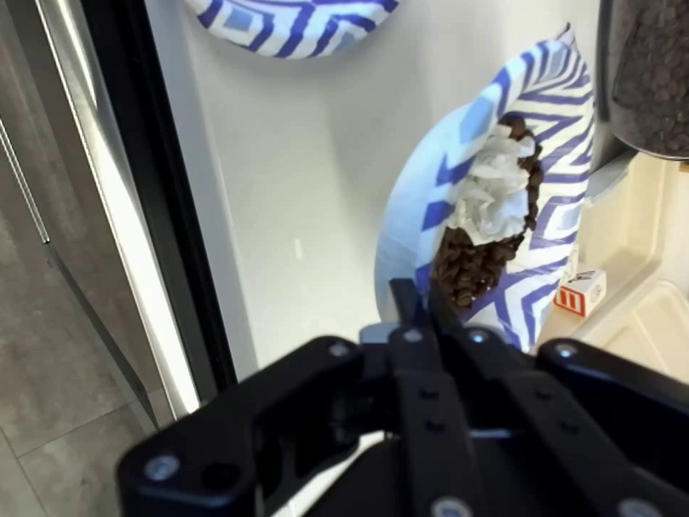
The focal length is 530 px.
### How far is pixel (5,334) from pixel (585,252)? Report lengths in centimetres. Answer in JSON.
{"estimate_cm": 104.6}

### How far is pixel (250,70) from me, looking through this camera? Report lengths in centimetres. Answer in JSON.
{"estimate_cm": 23.6}

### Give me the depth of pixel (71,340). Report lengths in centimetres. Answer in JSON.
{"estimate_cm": 109.6}

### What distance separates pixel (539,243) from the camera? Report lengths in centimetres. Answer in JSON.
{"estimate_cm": 21.8}

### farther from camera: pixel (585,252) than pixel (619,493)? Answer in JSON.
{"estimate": true}

